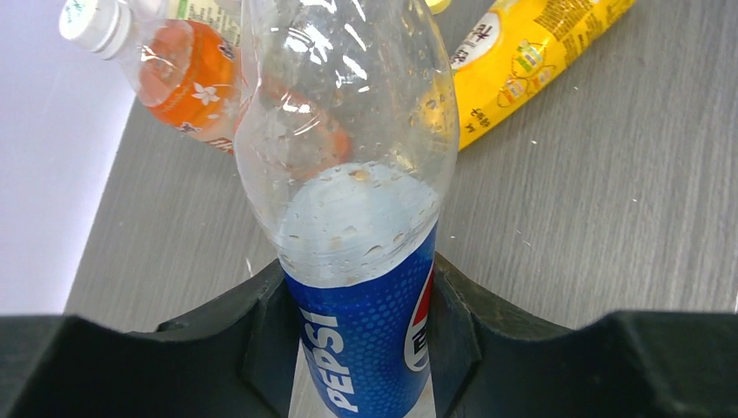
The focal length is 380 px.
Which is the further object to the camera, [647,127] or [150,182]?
[150,182]

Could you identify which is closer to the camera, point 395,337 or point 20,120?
point 395,337

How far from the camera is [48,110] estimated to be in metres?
0.50

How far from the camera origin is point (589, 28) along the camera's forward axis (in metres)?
0.24

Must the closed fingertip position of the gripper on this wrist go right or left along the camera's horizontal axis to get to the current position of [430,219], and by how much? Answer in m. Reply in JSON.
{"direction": "right", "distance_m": 0.018}

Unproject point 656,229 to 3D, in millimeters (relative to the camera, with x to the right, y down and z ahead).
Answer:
(184, 13, 239)

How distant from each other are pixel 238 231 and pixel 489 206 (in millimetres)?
263

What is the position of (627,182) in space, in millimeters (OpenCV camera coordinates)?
(174, -18, 251)

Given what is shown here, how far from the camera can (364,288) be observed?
0.09m

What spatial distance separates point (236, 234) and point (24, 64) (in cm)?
37.1

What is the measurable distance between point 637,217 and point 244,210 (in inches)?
13.89

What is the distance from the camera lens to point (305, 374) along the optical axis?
0.34 metres

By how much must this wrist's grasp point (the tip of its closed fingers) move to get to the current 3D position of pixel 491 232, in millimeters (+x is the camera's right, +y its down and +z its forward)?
(96, -1, 136)

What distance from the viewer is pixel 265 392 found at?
8.8cm

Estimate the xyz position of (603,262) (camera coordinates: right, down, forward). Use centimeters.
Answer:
(15.6, 3.5, 24.8)

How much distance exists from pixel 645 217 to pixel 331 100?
0.25 m

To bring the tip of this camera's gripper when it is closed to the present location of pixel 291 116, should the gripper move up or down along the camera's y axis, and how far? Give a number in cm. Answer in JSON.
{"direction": "up", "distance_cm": 3.8}

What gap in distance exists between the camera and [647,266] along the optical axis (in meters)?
0.24

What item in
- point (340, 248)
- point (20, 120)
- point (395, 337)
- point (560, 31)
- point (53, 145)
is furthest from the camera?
point (53, 145)

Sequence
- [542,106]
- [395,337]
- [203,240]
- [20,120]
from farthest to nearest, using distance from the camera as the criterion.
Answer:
[20,120] > [203,240] > [542,106] > [395,337]

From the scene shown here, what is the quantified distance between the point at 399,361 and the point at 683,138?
249 mm

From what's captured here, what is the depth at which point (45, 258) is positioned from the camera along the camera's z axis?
52.7cm

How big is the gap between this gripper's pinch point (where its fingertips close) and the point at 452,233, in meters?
0.17

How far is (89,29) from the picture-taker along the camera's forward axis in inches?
7.00

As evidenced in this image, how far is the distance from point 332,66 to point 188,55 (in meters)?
0.17

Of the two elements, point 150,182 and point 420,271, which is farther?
point 150,182

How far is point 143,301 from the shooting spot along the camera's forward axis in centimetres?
45.9
